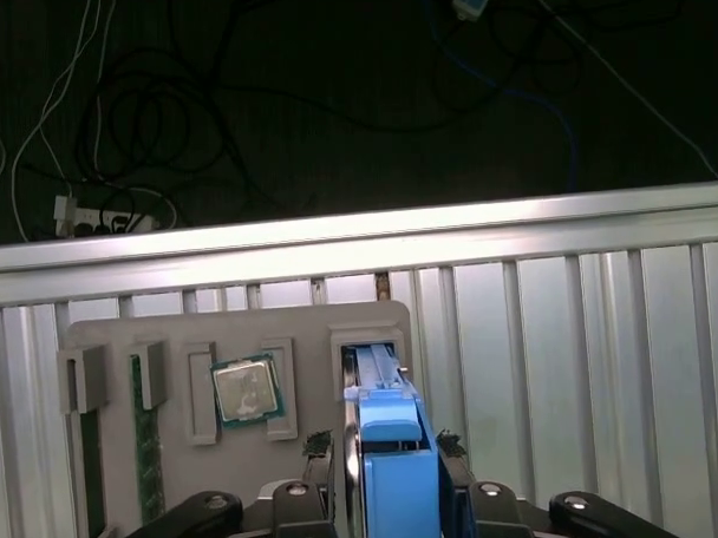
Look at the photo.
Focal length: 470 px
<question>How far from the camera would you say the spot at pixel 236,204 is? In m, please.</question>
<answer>It's roughly 1.084 m from the lens.</answer>
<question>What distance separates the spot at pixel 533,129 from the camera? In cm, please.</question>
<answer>Looks like 110.3 cm.</answer>
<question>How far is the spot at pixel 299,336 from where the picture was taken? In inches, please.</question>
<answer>It's roughly 10.9 in from the lens.</answer>
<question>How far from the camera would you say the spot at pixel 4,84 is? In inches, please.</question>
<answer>Estimated at 43.0 in.</answer>
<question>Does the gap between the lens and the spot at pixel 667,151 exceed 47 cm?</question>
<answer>Yes.</answer>
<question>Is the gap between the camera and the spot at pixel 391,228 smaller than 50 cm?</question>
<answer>Yes.</answer>
